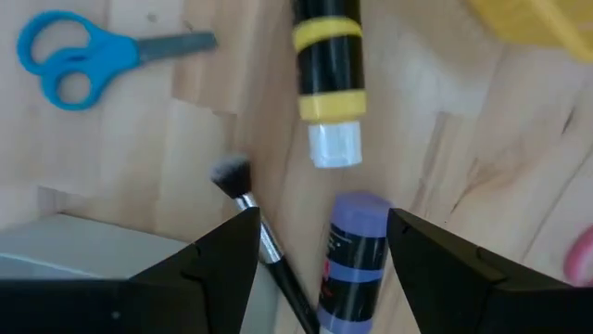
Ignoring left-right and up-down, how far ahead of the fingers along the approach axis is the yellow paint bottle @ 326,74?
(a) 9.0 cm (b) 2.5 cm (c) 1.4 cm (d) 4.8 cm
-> (d)
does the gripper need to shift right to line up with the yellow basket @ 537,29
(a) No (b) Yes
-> (b)
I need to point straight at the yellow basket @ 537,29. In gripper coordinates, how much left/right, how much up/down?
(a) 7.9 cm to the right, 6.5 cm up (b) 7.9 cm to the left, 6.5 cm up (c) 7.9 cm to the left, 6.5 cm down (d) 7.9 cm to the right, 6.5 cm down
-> (a)
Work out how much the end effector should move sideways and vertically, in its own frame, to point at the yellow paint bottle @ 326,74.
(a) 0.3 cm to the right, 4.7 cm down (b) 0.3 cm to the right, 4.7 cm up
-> (b)
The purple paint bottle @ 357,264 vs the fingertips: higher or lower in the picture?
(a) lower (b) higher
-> (a)
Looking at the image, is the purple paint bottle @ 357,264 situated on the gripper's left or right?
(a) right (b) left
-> (a)
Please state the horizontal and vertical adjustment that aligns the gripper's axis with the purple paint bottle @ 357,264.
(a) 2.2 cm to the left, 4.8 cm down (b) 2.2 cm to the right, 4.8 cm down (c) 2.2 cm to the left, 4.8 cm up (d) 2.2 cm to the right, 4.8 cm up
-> (b)
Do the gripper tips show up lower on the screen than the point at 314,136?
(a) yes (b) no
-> (a)
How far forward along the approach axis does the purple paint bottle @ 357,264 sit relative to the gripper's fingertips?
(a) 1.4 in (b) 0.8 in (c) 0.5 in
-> (a)
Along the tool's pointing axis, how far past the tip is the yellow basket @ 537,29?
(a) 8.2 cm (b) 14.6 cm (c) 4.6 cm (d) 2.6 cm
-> (d)
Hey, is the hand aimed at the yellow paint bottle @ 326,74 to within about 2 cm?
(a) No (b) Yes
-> (a)
